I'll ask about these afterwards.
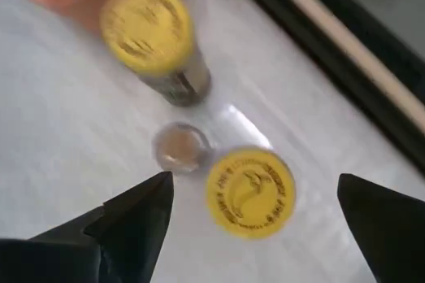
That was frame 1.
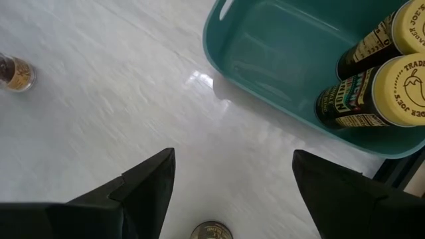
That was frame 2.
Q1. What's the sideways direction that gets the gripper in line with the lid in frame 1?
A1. left

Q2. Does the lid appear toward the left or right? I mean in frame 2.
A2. right

